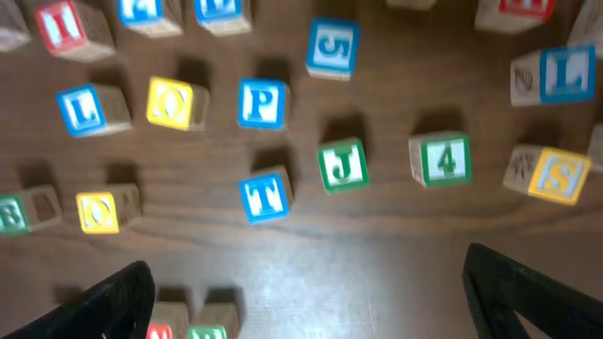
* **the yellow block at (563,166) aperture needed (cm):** 3.0
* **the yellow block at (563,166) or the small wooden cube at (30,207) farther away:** small wooden cube
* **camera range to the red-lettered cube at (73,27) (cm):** 20.5
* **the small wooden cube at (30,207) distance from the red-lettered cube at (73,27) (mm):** 142
